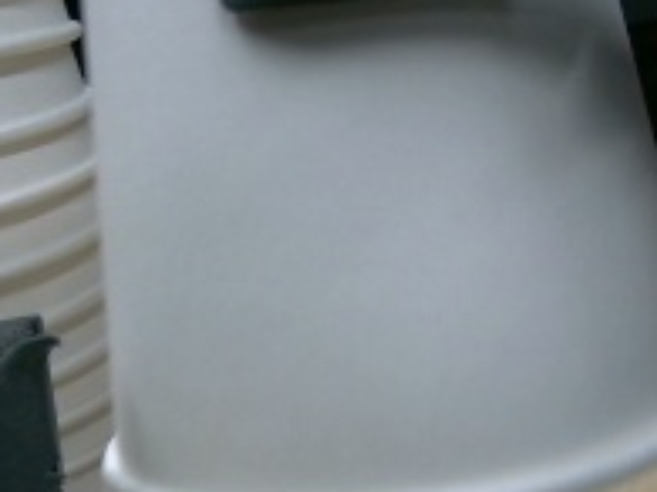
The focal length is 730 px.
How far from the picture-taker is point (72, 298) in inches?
7.03

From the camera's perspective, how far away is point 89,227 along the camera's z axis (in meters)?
0.181

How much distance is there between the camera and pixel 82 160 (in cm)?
17.9

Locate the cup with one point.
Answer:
(382, 247)

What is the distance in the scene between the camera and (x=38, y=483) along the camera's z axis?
0.313 ft

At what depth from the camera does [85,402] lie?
0.615 feet

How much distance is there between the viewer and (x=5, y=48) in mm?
157

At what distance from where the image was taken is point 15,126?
0.528 feet
